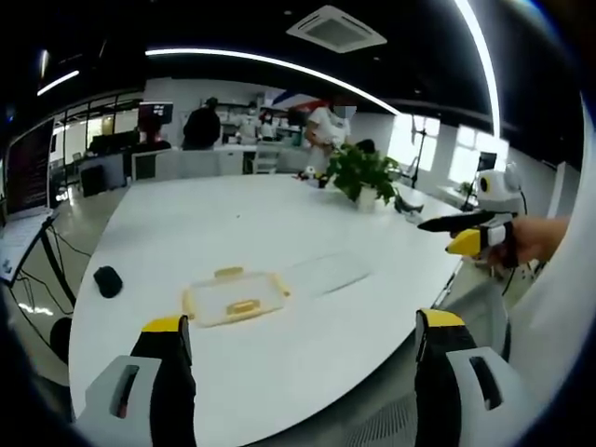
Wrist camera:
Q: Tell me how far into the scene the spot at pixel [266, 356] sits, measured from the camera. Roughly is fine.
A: Relative to the camera, the spot at pixel [266, 356] sits at a depth of 243 mm.
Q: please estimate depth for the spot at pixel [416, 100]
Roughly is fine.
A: By my estimate, the spot at pixel [416, 100] is 4030 mm from the camera.
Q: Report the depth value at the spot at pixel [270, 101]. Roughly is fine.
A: In this image, the depth of the spot at pixel [270, 101] is roughly 4844 mm.
